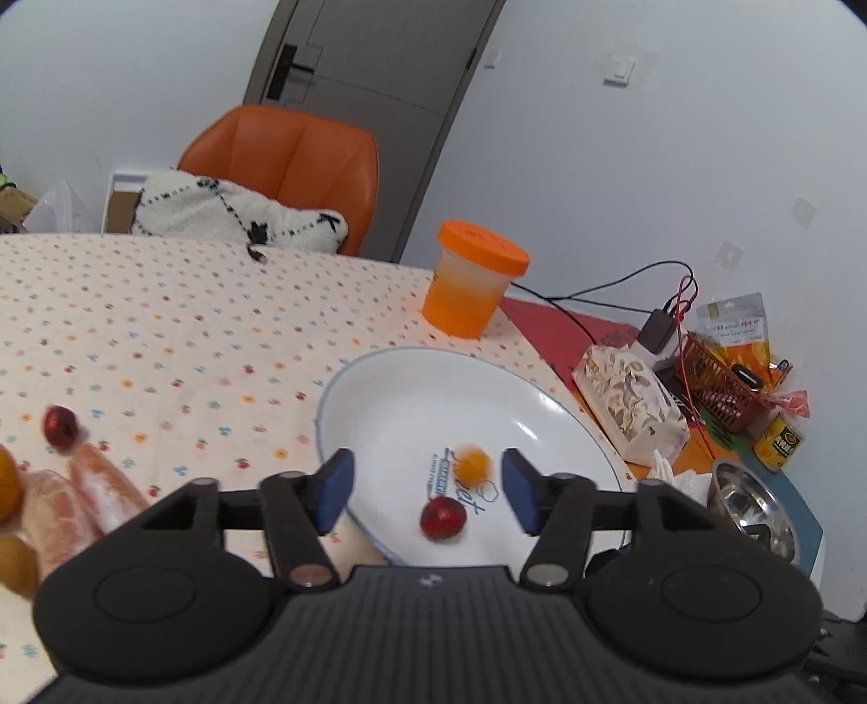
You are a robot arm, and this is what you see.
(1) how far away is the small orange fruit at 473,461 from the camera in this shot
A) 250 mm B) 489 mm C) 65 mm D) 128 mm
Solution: A) 250 mm
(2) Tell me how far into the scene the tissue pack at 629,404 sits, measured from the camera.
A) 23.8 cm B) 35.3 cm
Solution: B) 35.3 cm
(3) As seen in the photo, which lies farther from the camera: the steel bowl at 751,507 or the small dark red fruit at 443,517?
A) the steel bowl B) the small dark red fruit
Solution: A) the steel bowl
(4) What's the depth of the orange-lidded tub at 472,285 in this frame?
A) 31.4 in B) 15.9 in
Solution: B) 15.9 in
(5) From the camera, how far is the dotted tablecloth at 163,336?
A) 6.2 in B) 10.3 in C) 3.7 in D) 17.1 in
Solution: B) 10.3 in
